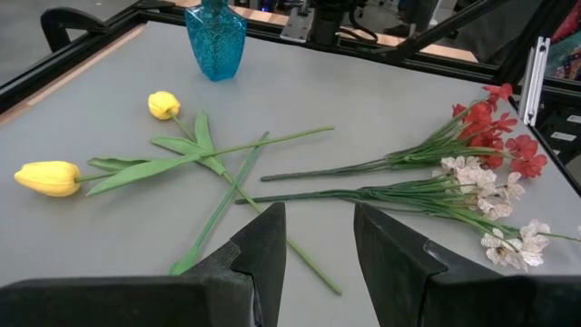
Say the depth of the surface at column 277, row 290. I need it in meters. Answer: The depth is 0.085 meters.
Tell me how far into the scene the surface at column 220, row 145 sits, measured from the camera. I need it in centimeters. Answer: Around 35.7 centimeters.
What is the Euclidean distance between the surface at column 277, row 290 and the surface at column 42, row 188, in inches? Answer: I get 11.0 inches.
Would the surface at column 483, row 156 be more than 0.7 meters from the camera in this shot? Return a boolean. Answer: false
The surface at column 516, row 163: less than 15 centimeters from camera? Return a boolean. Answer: false
